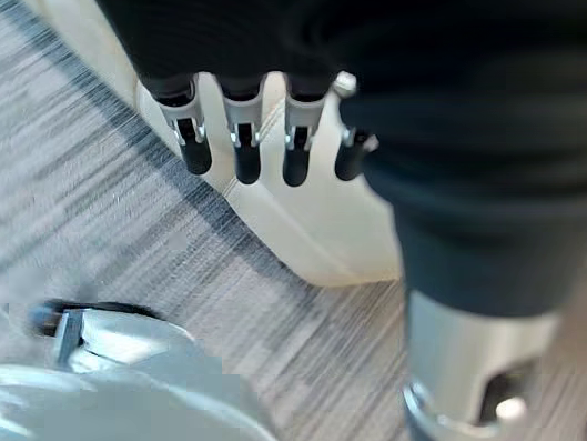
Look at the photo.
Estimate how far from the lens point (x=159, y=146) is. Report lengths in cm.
Approximately 66.9 cm
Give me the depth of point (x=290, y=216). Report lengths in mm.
Approximately 481 mm
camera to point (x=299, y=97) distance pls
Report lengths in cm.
Approximately 14.2 cm
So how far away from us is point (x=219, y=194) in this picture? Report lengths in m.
Approximately 0.673 m
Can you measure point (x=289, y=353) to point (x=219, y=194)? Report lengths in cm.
Approximately 32.9 cm
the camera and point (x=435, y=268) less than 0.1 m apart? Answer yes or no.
Yes
